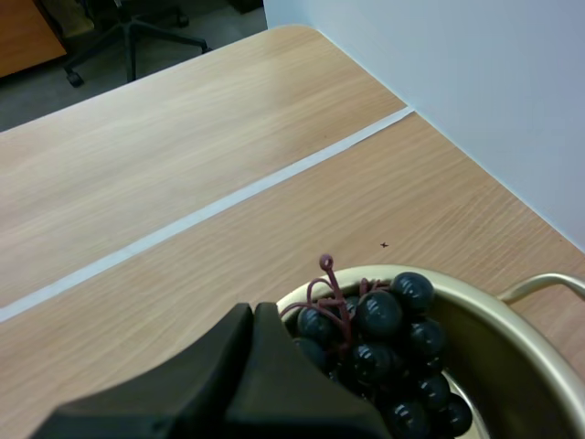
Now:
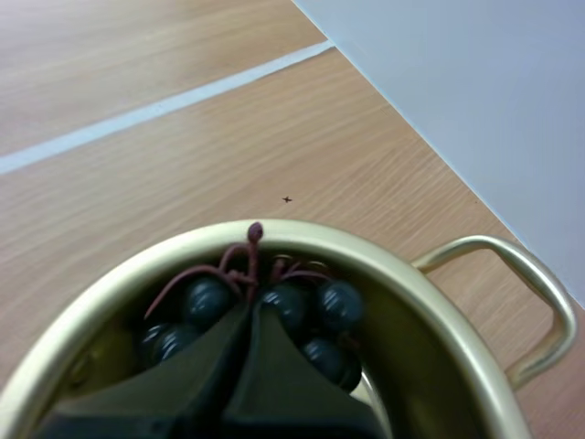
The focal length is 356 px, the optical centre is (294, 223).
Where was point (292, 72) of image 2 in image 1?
[380, 137]
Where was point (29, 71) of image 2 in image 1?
[185, 158]
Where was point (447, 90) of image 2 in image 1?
[521, 144]
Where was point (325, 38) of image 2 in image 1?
[405, 105]
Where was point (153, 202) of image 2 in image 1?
[278, 251]
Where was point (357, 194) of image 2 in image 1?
[445, 238]
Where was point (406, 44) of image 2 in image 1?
[479, 108]
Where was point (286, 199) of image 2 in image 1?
[383, 245]
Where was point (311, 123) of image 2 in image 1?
[399, 179]
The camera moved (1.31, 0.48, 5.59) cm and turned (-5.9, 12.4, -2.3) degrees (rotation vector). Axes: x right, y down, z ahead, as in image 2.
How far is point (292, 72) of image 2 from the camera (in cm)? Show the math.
Same point in image 1: (380, 137)
Lens distortion: small
Corrected for the turn = (380, 137) rotated by (5.9, -12.4, 2.3) degrees = (307, 102)
Shift in y = 102 - 72 = 30 px
Pixels from centre = 102 - 223 = -121 px
Depth = (focal length * move down - pixels from centre * move ahead) / shift = (356 * 0.48 - (-121) * 5.59) / 30 = (170.88 - (-676.39)) / 30 = 847.27 / 30 = 28.2 cm
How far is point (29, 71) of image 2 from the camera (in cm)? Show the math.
Same point in image 1: (185, 158)
Lens distortion: small
Corrected for the turn = (185, 158) rotated by (5.9, -12.4, 2.3) degrees = (93, 104)
Shift in x = 93 - 29 = 64 px
Pixels from centre = 93 - 294 = -201 px
Depth = (focal length * move right - pixels from centre * move ahead) / shift = (356 * 1.31 - (-201) * 5.59) / 64 = (466.36 - (-1123.59)) / 64 = 1589.95 / 64 = 24.8 cm
